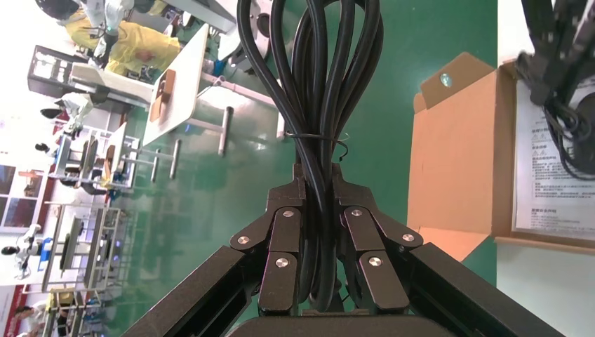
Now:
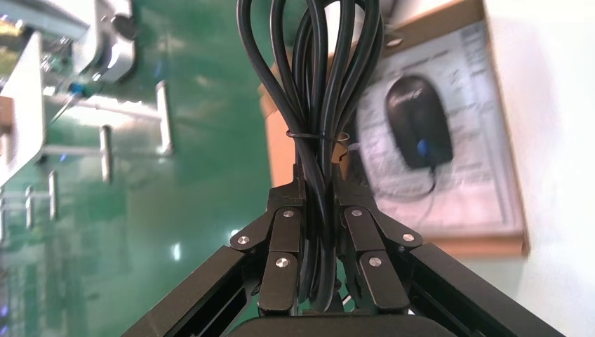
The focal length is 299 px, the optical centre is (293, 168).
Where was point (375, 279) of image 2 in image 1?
on the gripper
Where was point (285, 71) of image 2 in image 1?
on the gripper
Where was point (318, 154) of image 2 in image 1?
on the gripper
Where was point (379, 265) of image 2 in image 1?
on the gripper
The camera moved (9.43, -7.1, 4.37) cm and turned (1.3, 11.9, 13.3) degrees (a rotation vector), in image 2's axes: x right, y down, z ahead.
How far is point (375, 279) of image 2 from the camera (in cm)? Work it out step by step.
In image 1: it moves with the camera, so can't triangulate
Depth by eye ~ 8.4 cm
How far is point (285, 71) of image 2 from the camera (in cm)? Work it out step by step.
In image 1: it moves with the camera, so can't triangulate
Depth by eye ~ 13.7 cm
